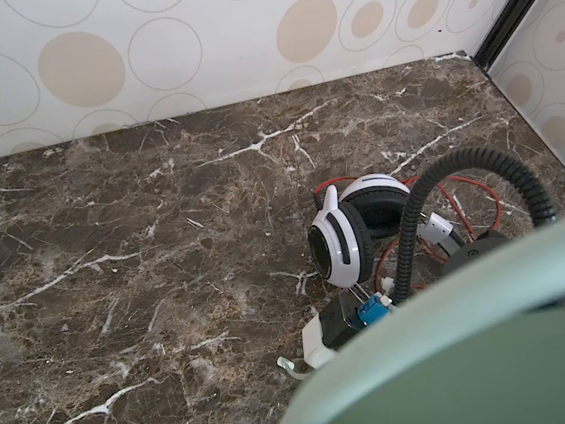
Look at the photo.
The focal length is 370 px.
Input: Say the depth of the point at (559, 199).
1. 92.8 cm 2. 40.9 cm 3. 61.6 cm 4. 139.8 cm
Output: 3
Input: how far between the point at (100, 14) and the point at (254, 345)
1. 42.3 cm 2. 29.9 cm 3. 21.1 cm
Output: 1
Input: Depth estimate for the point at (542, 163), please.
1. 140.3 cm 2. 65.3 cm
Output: 2
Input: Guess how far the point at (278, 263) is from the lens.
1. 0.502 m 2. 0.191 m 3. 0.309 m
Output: 1
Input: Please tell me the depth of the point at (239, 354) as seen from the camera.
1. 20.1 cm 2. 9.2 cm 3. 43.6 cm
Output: 3
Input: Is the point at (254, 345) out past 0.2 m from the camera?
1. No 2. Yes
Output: 2
